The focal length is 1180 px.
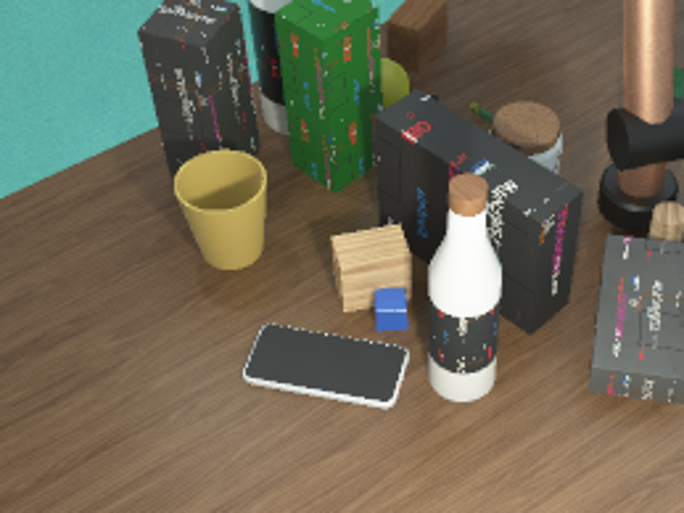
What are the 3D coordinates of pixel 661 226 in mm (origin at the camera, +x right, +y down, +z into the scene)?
(307, -30, 1123)

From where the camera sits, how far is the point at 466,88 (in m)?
1.346

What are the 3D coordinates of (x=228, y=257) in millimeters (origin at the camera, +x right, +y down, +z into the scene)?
(-109, 2, 1154)

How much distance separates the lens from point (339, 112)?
3.842 feet

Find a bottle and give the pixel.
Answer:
(463, 297)

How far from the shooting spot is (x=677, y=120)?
110.5 centimetres

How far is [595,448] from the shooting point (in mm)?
999

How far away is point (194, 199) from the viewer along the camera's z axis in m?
1.166

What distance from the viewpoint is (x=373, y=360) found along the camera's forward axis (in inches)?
42.15

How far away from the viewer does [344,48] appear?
44.43 inches

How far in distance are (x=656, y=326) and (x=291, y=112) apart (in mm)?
425

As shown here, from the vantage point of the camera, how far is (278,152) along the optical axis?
1287mm

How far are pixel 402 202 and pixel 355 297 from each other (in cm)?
10.3

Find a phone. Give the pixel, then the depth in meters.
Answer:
(326, 366), 1.070 meters

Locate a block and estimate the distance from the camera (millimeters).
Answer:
(415, 30), 1328 millimeters

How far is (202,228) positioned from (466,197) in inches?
12.77

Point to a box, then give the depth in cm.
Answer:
[516, 207], 100.0 cm

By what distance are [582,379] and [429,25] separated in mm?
486
